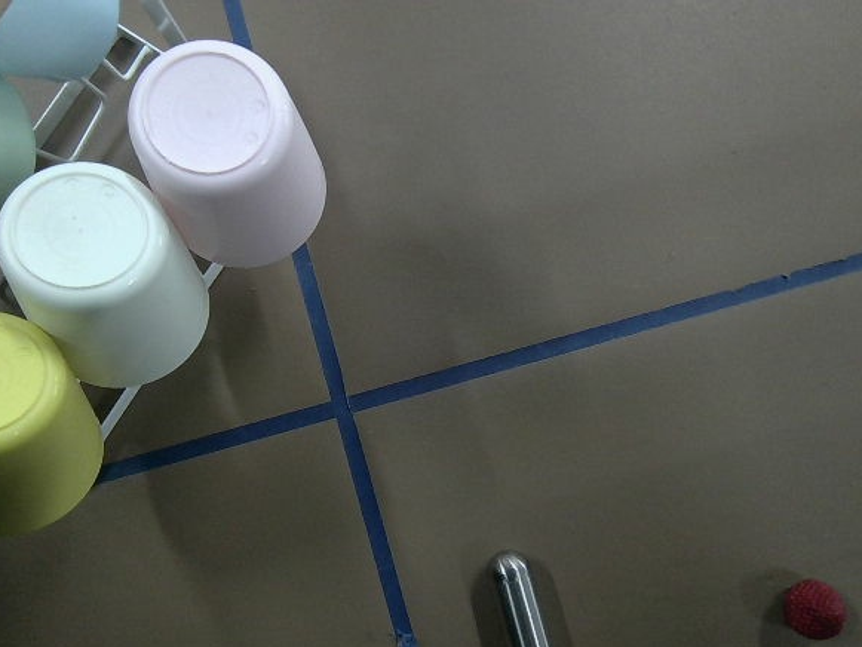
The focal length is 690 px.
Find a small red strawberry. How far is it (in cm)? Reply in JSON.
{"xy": [815, 607], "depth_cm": 36.2}
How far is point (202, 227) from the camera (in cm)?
26.9
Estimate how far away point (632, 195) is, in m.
0.40
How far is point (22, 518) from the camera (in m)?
0.27
